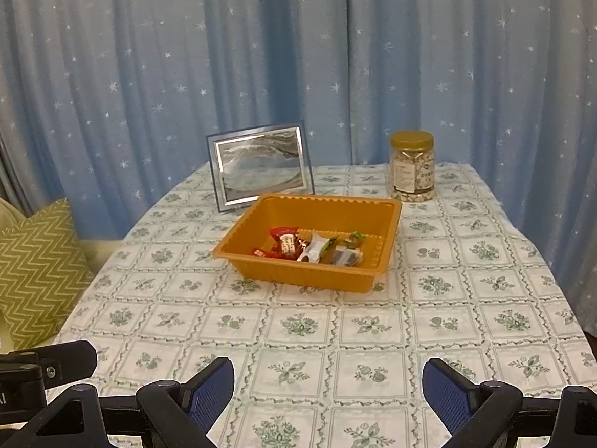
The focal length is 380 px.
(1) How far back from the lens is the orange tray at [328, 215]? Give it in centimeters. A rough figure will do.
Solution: ~70 cm
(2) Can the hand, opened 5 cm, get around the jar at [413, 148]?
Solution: Nope
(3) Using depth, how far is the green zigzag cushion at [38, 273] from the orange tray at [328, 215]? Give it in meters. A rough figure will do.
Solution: ~0.93 m
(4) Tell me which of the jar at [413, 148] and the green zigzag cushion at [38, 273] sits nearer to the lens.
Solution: The jar
